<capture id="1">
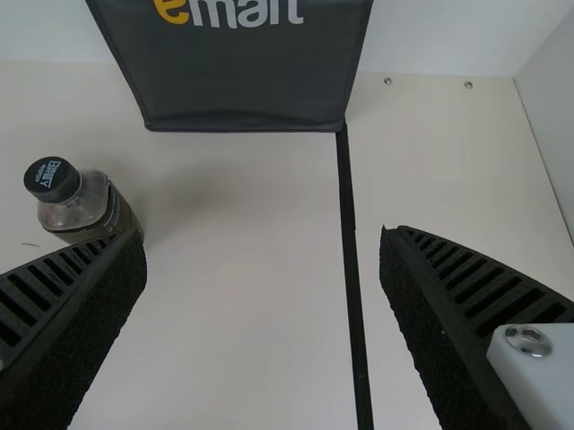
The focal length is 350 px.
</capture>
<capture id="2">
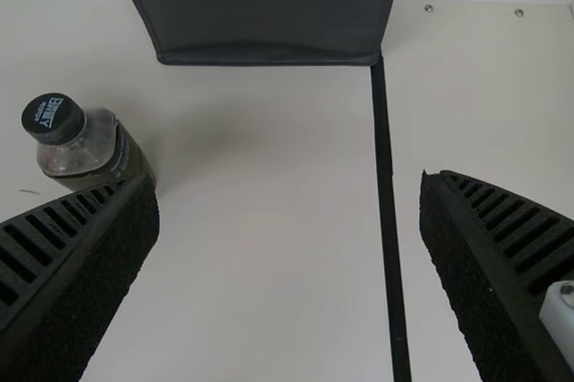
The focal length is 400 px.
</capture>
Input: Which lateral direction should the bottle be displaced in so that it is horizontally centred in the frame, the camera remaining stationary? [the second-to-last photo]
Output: Right
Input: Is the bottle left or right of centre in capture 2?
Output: Left
